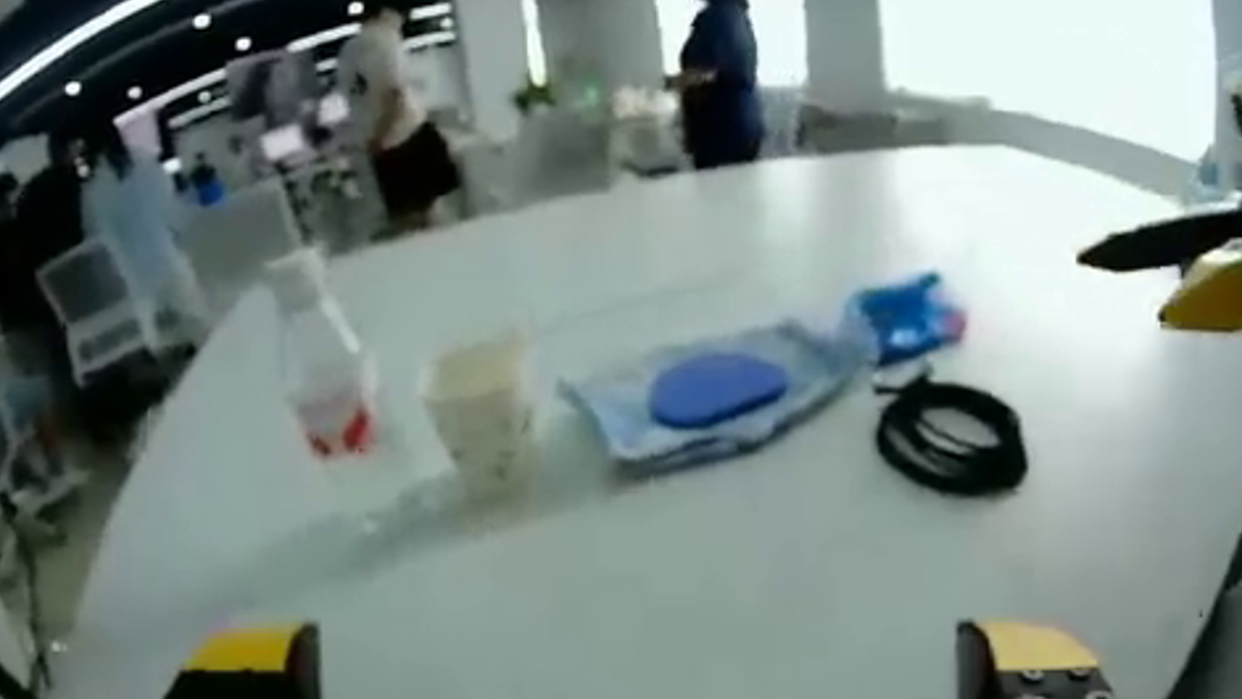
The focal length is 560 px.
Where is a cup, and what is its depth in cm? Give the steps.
Location: (473, 381)
Edge pixels: (471, 345), (486, 497)
Size in the image = sqrt((486 - 471)^2 + (497 - 345)^2) = 153 px
True size ≈ 9.8 cm
Depth = focal length * true size / size in the image = 560 * 9.8 / 153 = 35.9 cm
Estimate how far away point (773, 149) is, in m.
2.52
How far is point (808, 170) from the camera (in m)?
1.16
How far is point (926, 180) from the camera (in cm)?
106.4
